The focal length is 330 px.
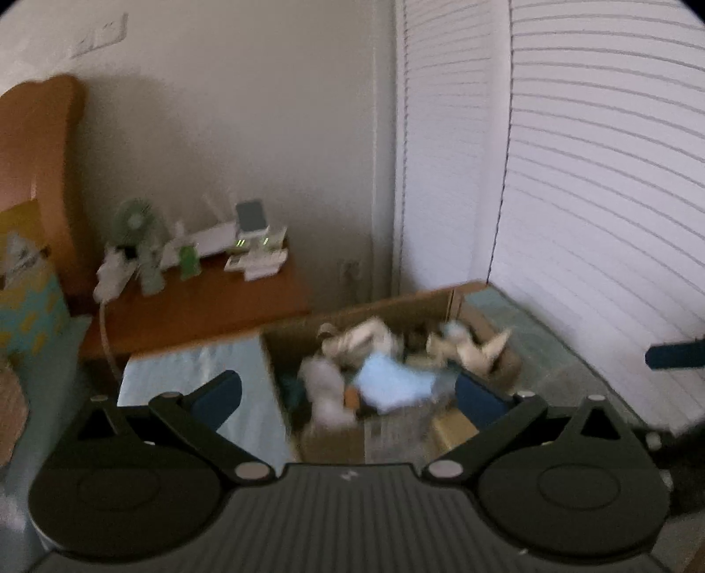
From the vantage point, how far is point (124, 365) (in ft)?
1.64

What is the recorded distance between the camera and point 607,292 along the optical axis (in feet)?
1.02

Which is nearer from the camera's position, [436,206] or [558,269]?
[558,269]

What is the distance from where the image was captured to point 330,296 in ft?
3.53

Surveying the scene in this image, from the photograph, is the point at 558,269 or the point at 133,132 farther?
the point at 133,132

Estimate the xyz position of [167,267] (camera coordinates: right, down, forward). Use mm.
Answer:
(-440, -69, 714)

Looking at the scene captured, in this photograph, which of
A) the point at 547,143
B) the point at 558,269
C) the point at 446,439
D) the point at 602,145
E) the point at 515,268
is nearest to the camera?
the point at 446,439

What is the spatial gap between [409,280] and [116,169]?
89.3 cm

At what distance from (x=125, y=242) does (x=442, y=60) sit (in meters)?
0.77

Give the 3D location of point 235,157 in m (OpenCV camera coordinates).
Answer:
(-0.293, -0.361, 0.766)

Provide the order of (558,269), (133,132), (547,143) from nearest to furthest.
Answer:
(547,143), (558,269), (133,132)

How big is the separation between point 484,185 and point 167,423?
54.9 centimetres

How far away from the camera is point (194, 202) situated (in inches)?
30.83

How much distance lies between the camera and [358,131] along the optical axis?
2.717 ft

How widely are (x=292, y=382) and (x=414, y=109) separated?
0.72 metres

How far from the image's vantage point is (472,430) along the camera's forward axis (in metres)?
0.22

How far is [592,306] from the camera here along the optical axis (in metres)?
0.34

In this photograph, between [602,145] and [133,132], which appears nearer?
[602,145]

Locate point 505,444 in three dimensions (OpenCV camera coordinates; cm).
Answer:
(3.7, 3.5, 6.5)

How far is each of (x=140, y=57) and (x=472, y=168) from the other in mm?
843

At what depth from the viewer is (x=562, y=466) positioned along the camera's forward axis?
0.05 meters

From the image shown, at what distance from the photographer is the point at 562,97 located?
296 mm

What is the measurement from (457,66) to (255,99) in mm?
498
